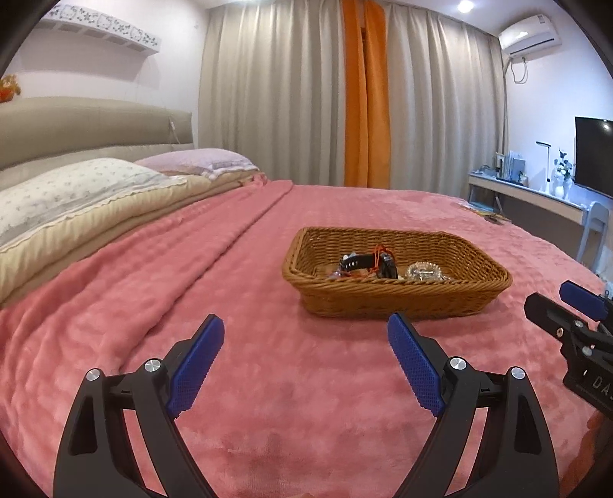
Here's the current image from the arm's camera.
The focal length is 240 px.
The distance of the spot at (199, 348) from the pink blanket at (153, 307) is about 205 millimetres.
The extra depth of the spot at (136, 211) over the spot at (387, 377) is 254 millimetres.
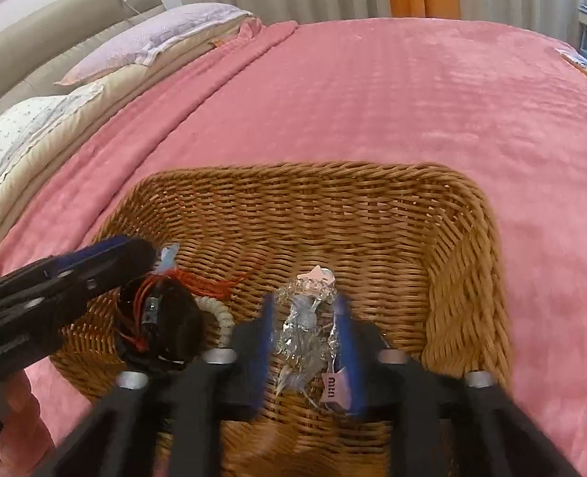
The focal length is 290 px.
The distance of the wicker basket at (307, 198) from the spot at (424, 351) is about 123 millimetres.
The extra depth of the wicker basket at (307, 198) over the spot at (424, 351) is 56 millimetres.
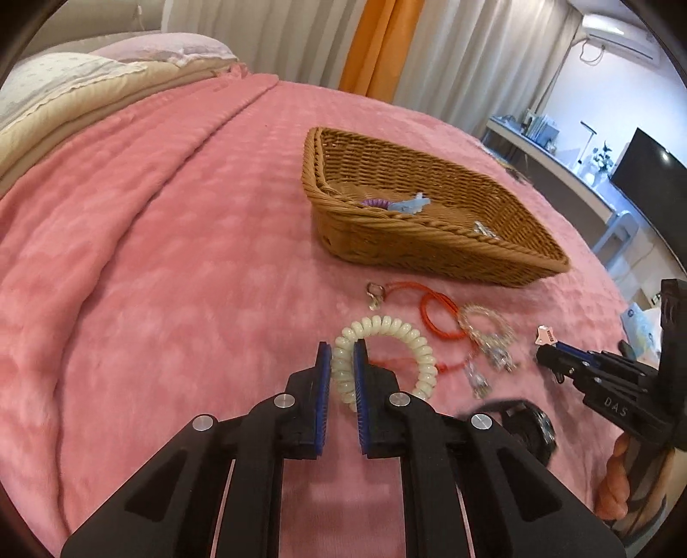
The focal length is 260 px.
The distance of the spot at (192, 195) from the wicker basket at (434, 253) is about 222 millimetres.
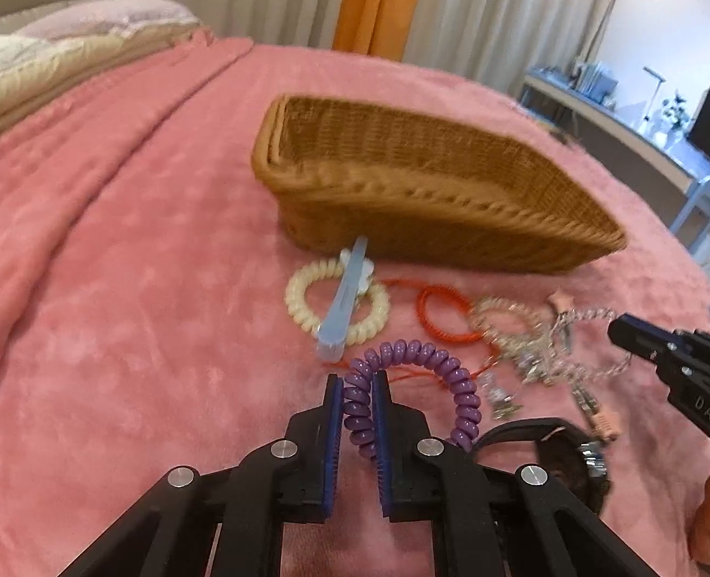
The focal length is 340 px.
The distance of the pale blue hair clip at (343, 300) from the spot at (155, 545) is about 136 millimetres.
